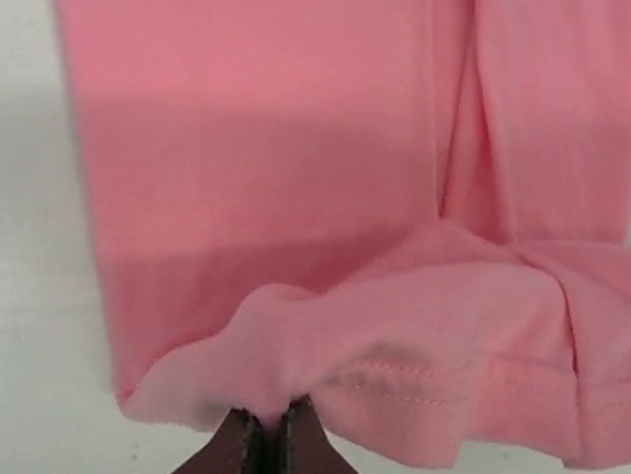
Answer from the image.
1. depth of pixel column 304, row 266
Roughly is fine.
About 26cm
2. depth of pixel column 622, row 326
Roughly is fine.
About 18cm
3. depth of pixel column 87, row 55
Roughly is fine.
About 23cm
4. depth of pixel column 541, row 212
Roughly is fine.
About 28cm
